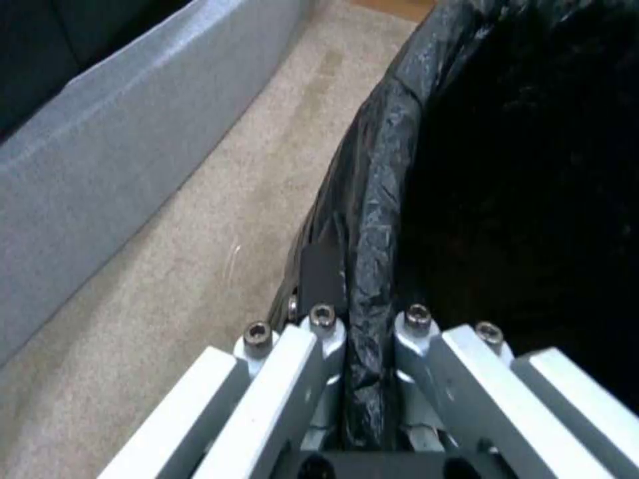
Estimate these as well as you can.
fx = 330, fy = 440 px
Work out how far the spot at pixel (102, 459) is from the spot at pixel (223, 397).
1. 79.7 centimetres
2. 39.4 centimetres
2

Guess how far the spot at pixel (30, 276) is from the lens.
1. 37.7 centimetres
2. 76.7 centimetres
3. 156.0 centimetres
1

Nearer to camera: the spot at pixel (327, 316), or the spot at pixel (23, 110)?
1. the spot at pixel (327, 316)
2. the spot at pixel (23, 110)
1

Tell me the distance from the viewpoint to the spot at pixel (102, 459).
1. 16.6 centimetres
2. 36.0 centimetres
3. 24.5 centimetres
2

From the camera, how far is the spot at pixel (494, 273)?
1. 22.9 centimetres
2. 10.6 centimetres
1

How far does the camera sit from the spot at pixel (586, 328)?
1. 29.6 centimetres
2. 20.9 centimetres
2

